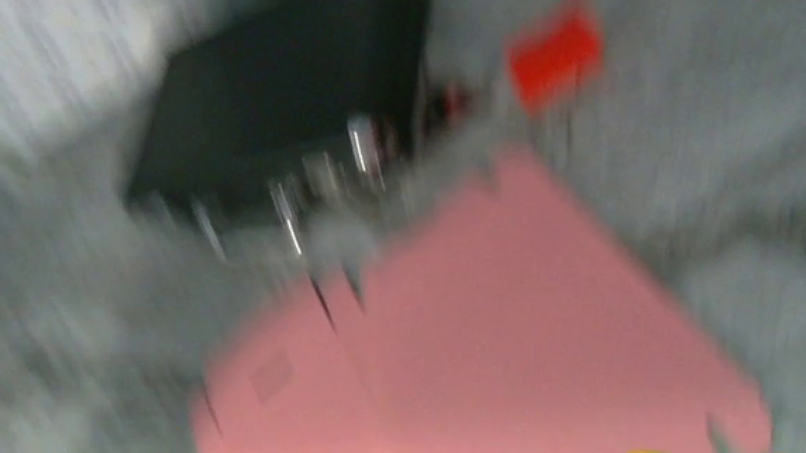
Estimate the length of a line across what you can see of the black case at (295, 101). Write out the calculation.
Physical size: about 30.3 cm
Edges: (127, 190), (425, 34)
Apparent size = sqrt((425 - 127)^2 + (190 - 34)^2) = 336 px
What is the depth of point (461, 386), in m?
0.346
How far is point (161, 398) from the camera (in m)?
0.487
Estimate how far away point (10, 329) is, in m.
0.671
